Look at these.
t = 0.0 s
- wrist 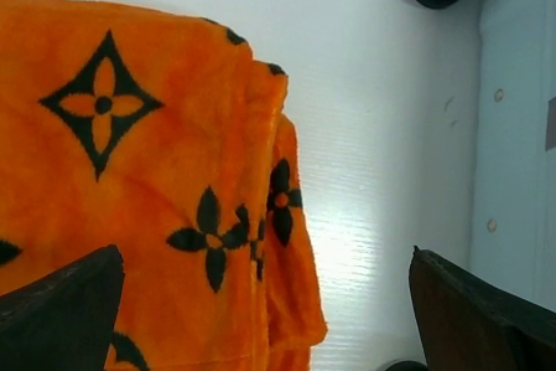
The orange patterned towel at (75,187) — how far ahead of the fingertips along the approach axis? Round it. 9 cm
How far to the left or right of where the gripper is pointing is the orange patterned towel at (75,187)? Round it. left by 11 cm
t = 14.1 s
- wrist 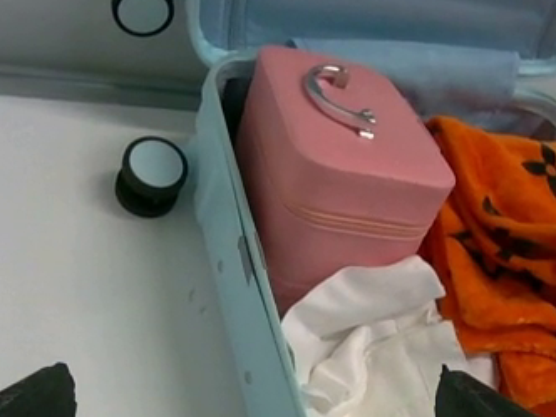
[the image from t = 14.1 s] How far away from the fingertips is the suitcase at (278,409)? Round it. 28 cm
